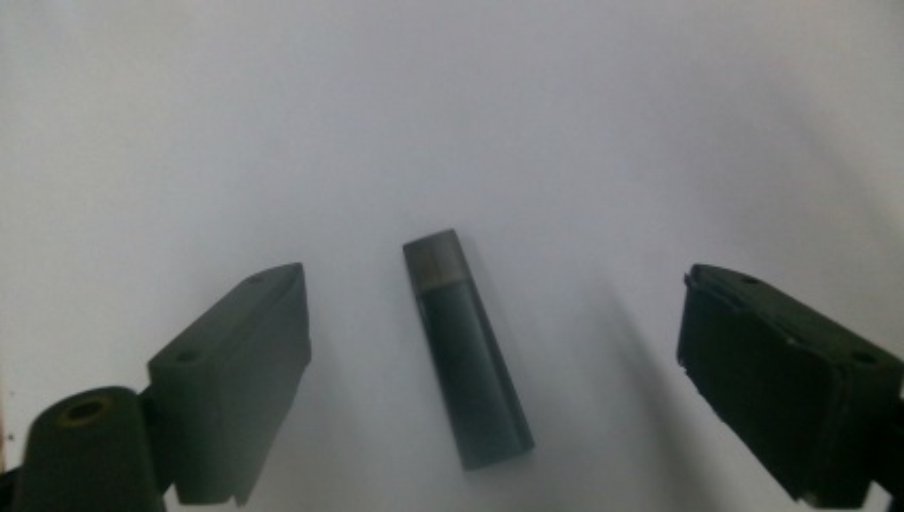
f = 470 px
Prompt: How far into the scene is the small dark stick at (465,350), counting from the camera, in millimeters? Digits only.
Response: 122

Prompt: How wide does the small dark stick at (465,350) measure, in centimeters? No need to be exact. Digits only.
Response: 2

